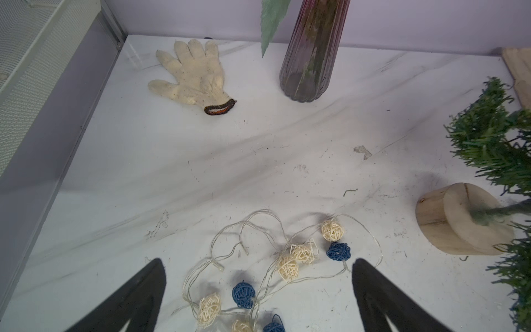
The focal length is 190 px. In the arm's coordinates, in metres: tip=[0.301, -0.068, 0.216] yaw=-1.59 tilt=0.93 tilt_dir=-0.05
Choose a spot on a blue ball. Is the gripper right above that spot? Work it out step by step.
Blue ball: pixel (338, 253)
Spot straight below the gripper: (255, 264)
Offset right in the picture ≈ 0.118 m
Offset up in the picture ≈ 0.013 m
Picture right, in the arm's axes = (cos(yaw), sin(yaw)) = (cos(-1.59), sin(-1.59)) = (-0.019, -1.000)
Picture up, in the arm's axes = (-sin(yaw), cos(yaw)) = (1.000, -0.019)
Move = offset right × picture right + offset up × picture up = 0.118 × (-0.019, -1.000) + 0.013 × (1.000, -0.019) = (0.011, -0.118) m
Goal = tip + move = (0.301, -0.068) + (0.011, -0.118) = (0.312, -0.186) m
Length of the move = √(0.011² + (-0.118)²) = 0.119 m
Lined up (within 0.02 m)? 0.119 ≥ 0.02, so no
